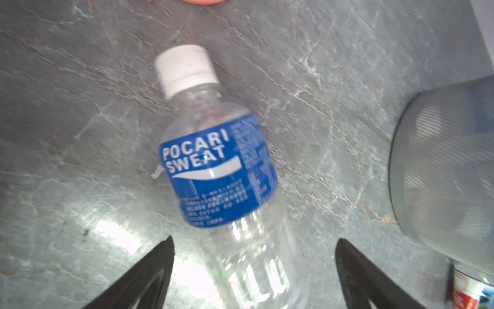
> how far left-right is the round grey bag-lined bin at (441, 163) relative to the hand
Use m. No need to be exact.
right by 0.20 m
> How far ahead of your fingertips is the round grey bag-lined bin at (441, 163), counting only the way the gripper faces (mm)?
91 mm
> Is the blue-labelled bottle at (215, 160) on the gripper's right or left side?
left
